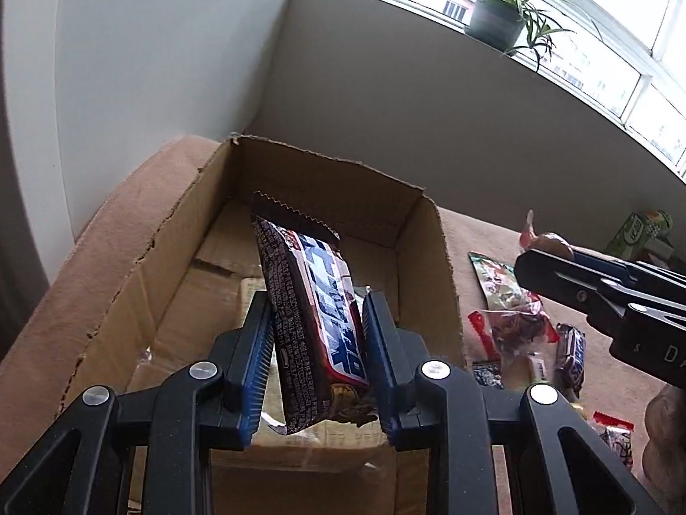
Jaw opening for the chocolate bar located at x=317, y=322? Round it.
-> 1 in
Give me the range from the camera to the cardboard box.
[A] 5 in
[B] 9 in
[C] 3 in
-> [A] 5 in
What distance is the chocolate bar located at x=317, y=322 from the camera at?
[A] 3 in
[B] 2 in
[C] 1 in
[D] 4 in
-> [D] 4 in
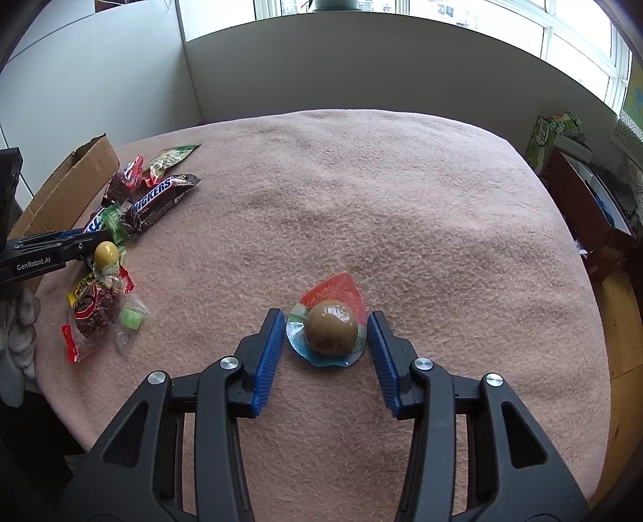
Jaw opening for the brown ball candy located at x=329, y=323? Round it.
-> 1 in
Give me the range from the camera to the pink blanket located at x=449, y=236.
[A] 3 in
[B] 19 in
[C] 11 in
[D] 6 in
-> [D] 6 in
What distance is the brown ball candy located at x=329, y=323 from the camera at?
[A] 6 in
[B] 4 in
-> [B] 4 in
